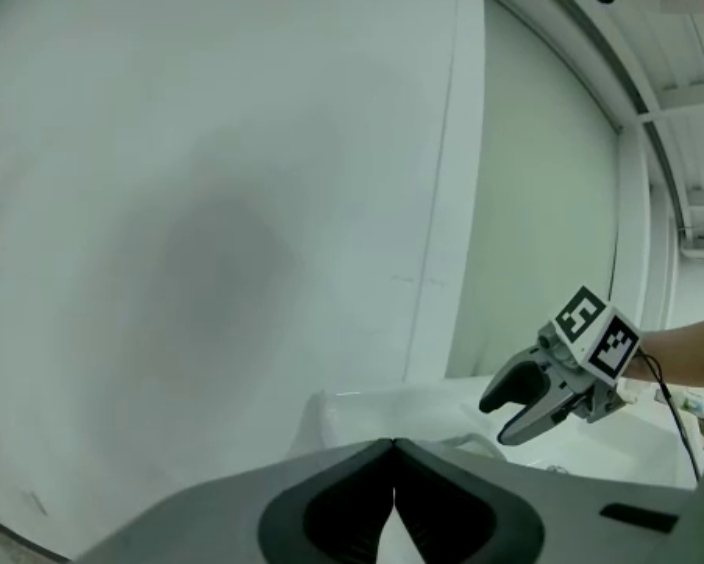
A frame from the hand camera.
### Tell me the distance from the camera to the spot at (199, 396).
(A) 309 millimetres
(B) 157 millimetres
A

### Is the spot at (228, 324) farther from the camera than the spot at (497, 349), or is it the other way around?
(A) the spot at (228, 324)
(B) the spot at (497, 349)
B

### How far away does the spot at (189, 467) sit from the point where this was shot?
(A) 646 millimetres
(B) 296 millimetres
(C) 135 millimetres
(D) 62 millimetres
B

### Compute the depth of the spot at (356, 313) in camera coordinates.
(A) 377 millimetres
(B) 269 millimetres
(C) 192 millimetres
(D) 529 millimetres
A

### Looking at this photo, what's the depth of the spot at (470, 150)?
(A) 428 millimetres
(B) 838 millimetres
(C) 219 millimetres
A

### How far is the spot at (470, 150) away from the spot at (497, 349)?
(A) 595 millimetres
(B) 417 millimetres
A

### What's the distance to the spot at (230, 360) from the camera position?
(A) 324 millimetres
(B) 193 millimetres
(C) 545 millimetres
A

